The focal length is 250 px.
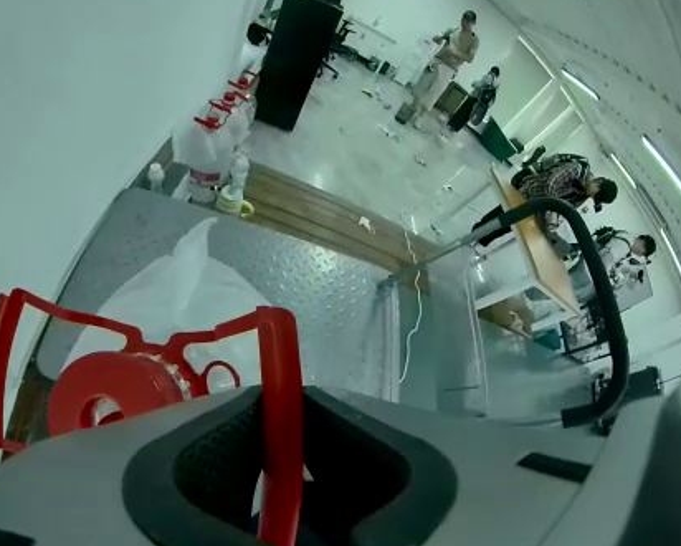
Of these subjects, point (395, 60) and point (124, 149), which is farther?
point (395, 60)

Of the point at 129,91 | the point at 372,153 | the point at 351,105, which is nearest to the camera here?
the point at 129,91

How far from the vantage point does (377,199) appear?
6.970ft

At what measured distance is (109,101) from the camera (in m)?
0.394

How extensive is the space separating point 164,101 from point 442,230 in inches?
96.37

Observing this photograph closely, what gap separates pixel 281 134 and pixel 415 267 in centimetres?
171.2

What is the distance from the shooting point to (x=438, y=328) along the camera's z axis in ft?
2.357

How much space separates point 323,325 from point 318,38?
184.9cm

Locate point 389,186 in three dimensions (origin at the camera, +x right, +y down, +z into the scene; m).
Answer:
(0.478, -0.813, 2.332)

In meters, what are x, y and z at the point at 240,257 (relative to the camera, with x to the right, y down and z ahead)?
(-0.312, -0.050, 0.738)

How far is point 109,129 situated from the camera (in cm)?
44.6

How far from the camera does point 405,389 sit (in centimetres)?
107.5

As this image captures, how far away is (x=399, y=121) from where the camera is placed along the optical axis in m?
3.428

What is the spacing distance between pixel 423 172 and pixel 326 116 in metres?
1.310

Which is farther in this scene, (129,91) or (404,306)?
(404,306)

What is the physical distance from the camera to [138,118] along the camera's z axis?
55.7cm

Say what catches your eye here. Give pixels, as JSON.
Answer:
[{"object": "red carry handle", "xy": [280, 409]}, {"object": "red cap", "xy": [104, 389]}]

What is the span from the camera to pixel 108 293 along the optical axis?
1.575 feet
